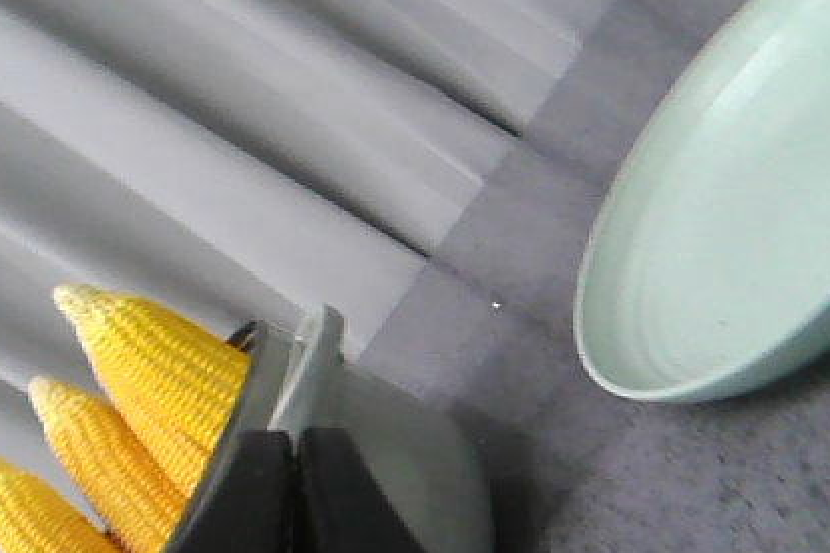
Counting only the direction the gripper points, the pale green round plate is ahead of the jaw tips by 252mm.
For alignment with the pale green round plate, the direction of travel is right.
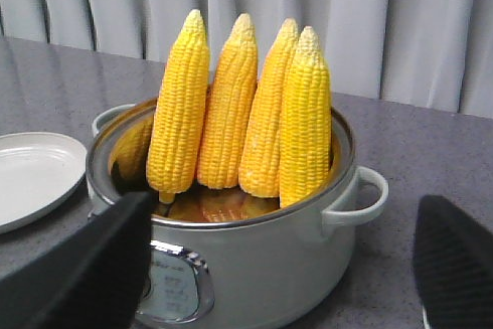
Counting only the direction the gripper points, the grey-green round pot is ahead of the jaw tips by 195mm.
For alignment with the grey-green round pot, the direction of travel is left.
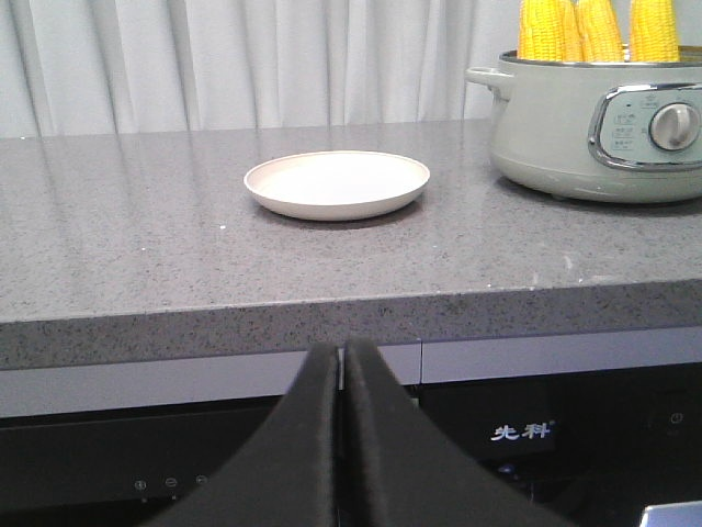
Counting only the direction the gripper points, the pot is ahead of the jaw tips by 387mm.
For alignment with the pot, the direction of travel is right.
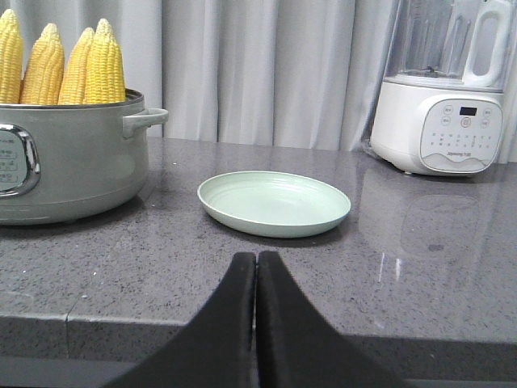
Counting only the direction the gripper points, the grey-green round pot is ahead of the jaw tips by 293mm.
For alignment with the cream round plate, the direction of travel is right.
